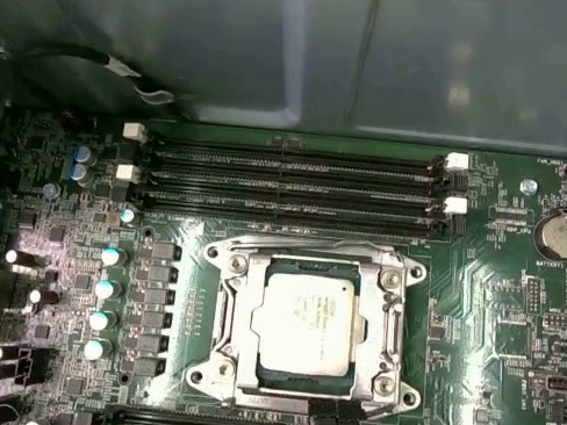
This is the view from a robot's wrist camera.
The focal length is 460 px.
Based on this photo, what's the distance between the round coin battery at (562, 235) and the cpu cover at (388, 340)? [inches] The cpu cover at (388, 340) lies at a distance from the round coin battery at (562, 235) of about 3.7 inches.
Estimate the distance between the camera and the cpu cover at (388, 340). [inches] The distance between the camera and the cpu cover at (388, 340) comes out to 7.8 inches.
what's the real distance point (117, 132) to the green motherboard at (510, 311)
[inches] Measured in 3D, the distance from point (117, 132) to the green motherboard at (510, 311) is 8.1 inches.
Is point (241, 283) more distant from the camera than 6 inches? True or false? True
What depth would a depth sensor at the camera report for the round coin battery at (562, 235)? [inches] In camera coordinates, the round coin battery at (562, 235) has a depth of 8.1 inches.
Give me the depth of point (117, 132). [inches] The z-distance from the camera to point (117, 132) is 9.1 inches.
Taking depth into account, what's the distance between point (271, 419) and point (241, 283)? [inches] In the real scene, point (271, 419) and point (241, 283) are separated by 2.4 inches, point to point.
